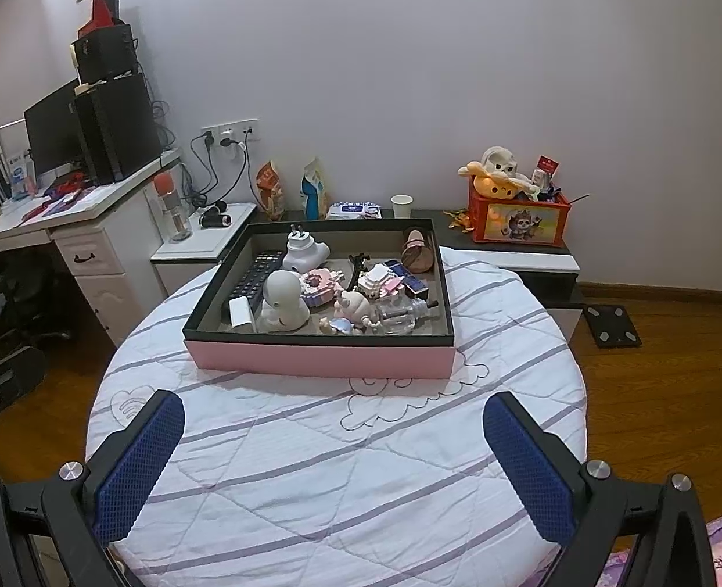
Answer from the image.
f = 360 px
Which is nearer in depth, the low cabinet at (x=512, y=250) or the white plug adapter at (x=302, y=250)?
Answer: white plug adapter
Are the camera and the white round-headed robot toy at (x=283, y=299) separated by more than 0.3 metres?
Answer: yes
How far is the striped quilted cloth at (x=338, y=476) from me, looking through this camera? Use metres. Digits only.
Answer: 0.276
Depth of the paper cup at (x=402, y=205) from the viewer? Use metres. Digits only.
Answer: 1.196
Out of the red toy crate at (x=518, y=220) and the white block at (x=241, y=312), which is closer in?
Answer: white block
Is the scale at (x=611, y=325) at a shallower depth than point (x=123, y=105)?
Answer: no
